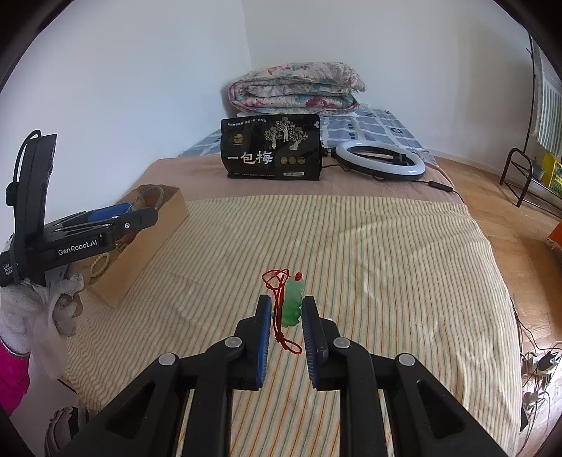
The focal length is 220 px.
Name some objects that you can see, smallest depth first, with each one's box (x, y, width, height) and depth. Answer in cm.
1. brown cardboard box: [74, 185, 115, 123], 27.6 cm
2. white ring light: [335, 140, 90, 39], 43.7 cm
3. black plastic package: [221, 115, 101, 65], 44.8 cm
4. folded floral quilt: [229, 62, 137, 54], 90.1 cm

